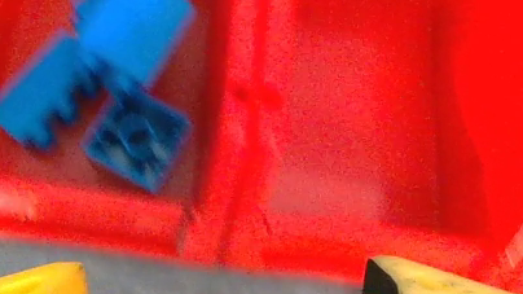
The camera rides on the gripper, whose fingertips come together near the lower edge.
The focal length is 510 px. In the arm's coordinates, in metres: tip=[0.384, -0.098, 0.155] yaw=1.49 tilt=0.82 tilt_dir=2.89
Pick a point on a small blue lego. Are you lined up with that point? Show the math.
Small blue lego: pixel (135, 140)
Where the gripper would land if lowered vertically: (165, 286)
Gap right in the picture ≈ -0.017 m
Gap up in the picture ≈ 0.056 m
Picture right, in the arm's axes = (cos(yaw), sin(yaw)) = (cos(1.49), sin(1.49)) = (0.081, 0.997)
Picture up, in the arm's axes = (-sin(yaw), cos(yaw)) = (-0.997, 0.081)
Move = gap right × picture right + gap up × picture up = -0.017 × (0.081, 0.997) + 0.056 × (-0.997, 0.081) = (-0.057, -0.012) m
Target = tip + move = (0.384, -0.098) + (-0.057, -0.012) = (0.327, -0.110) m
Length of the move = √((-0.057)² + (-0.012)²) = 0.058 m
Lined up (within 0.02 m)? 0.058 ≥ 0.02, so no
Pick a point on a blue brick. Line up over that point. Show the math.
Blue brick: pixel (40, 95)
Where the gripper would land if lowered vertically: (165, 286)
Gap right in the picture ≈ -0.056 m
Gap up in the picture ≈ 0.075 m
Picture right, in the arm's axes = (cos(yaw), sin(yaw)) = (cos(1.49), sin(1.49)) = (0.081, 0.997)
Picture up, in the arm's axes = (-sin(yaw), cos(yaw)) = (-0.997, 0.081)
Move = gap right × picture right + gap up × picture up = -0.056 × (0.081, 0.997) + 0.075 × (-0.997, 0.081) = (-0.079, -0.050) m
Target = tip + move = (0.384, -0.098) + (-0.079, -0.050) = (0.305, -0.148) m
Length of the move = √((-0.079)² + (-0.050)²) = 0.093 m
Lined up before moving (within 0.02 m)? 0.093 ≥ 0.02, so no
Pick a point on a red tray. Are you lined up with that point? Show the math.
Red tray: pixel (373, 79)
Where the gripper would land if lowered vertically: (165, 286)
Gap right in the picture ≈ 0.107 m
Gap up in the picture ≈ 0.103 m
Picture right, in the arm's axes = (cos(yaw), sin(yaw)) = (cos(1.49), sin(1.49)) = (0.081, 0.997)
Picture up, in the arm's axes = (-sin(yaw), cos(yaw)) = (-0.997, 0.081)
Move = gap right × picture right + gap up × picture up = 0.107 × (0.081, 0.997) + 0.103 × (-0.997, 0.081) = (-0.094, 0.115) m
Target = tip + move = (0.384, -0.098) + (-0.094, 0.115) = (0.290, 0.017) m
Length of the move = √((-0.094)² + 0.115²) = 0.149 m
Lined up (within 0.02 m)? 0.149 ≥ 0.02, so no
